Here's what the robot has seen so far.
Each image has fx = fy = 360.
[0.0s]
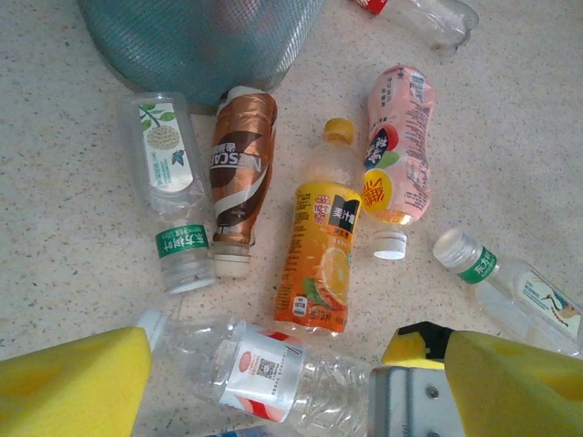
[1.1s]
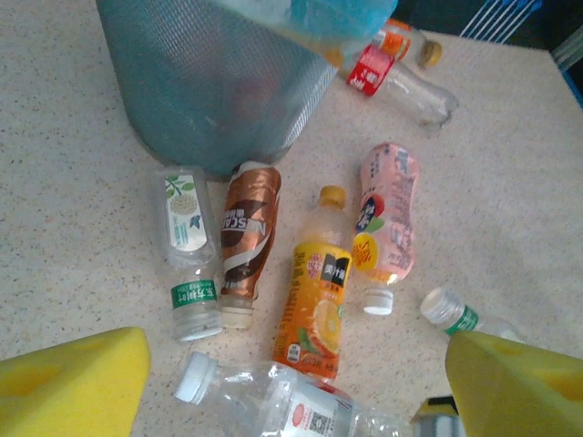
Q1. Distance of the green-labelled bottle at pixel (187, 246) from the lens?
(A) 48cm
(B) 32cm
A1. B

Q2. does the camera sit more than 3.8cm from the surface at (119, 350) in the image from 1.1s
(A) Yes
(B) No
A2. A

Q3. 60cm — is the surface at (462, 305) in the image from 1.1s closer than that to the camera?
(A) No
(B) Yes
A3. B

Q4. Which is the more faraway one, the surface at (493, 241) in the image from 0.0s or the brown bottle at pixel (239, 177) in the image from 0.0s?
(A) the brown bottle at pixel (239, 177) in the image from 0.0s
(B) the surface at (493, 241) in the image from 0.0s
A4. B

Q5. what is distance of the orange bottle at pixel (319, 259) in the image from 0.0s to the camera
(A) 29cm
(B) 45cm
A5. A

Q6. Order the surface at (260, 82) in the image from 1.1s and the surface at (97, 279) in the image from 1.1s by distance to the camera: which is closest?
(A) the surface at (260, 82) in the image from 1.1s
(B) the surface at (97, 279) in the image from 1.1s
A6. A

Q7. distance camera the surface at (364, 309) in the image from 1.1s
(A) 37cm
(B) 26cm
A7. A

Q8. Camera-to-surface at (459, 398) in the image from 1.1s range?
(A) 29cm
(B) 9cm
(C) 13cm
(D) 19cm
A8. B

